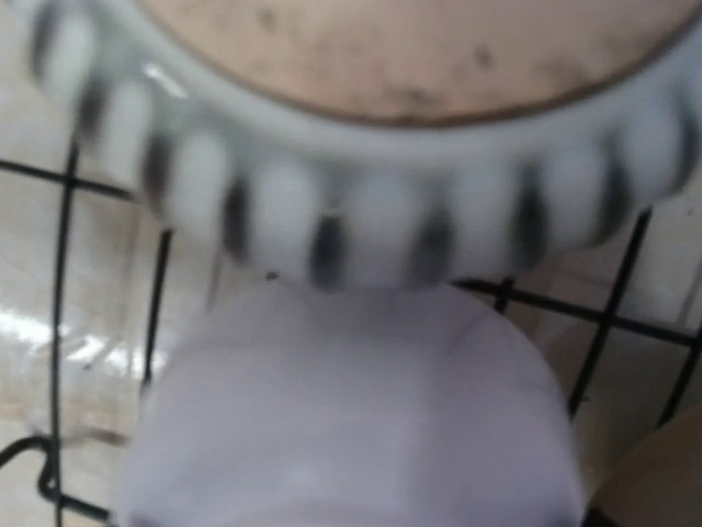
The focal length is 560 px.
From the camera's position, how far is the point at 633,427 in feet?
0.506

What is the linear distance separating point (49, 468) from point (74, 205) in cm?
9.2

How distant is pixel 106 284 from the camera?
0.511 ft

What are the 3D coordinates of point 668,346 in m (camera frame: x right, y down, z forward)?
(0.093, 0.024, 0.147)

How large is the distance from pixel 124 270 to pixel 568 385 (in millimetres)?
131

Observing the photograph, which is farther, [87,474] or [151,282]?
[87,474]

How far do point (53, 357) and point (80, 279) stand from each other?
2.5 centimetres

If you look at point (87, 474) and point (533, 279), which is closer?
point (533, 279)

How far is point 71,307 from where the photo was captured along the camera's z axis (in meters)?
0.159

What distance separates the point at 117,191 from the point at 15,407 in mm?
88

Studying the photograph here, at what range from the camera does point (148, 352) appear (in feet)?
0.517

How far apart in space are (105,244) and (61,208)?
16 mm

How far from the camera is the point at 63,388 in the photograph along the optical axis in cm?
16.7

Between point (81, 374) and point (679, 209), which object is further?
point (81, 374)

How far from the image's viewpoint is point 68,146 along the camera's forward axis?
0.146 m

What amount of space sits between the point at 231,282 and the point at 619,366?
11.2 centimetres

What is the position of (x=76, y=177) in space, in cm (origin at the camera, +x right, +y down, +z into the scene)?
(-7.6, -2.4, 14.7)

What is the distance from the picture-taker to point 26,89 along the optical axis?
14.3 centimetres

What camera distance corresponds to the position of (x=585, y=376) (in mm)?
150

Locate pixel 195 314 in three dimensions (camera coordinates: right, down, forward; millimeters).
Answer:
(-43, 14, 156)

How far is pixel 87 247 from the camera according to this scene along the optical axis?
15.3cm
